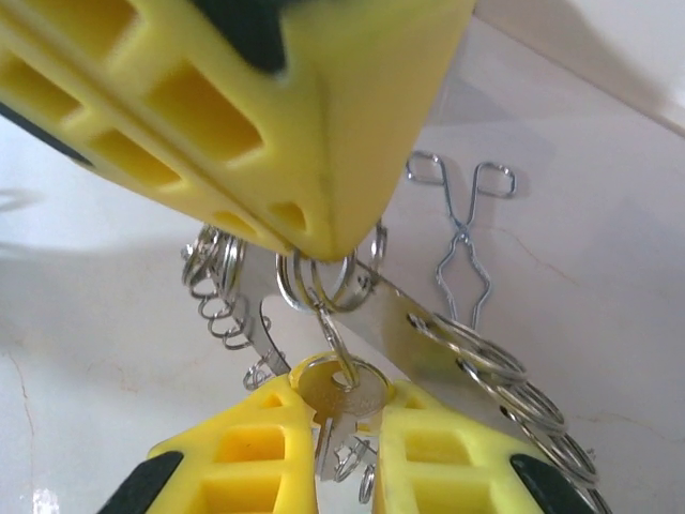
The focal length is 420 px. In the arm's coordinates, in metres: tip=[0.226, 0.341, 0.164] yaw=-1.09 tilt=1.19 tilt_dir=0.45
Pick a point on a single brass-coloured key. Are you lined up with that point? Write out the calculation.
Single brass-coloured key: at (345, 391)
Going straight down, the gripper lands at: (346, 407)
Offset right in the picture ≈ 0.000 m
Offset up in the picture ≈ 0.001 m
Picture right, in the arm's axes = (cos(yaw), sin(yaw)) = (cos(-1.09), sin(-1.09)) = (0.462, -0.887)
Picture up, in the arm's axes = (-sin(yaw), cos(yaw)) = (0.887, 0.462)
Move = offset right × picture right + offset up × picture up = 0.000 × (0.462, -0.887) + 0.001 × (0.887, 0.462) = (0.001, 0.000) m
Target = tip + move = (0.226, 0.341) + (0.001, 0.000) = (0.227, 0.341) m
Length of the move = √(0.001² + 0.000²) = 0.001 m
Lined up (within 0.02 m)? 0.001 < 0.02, so yes
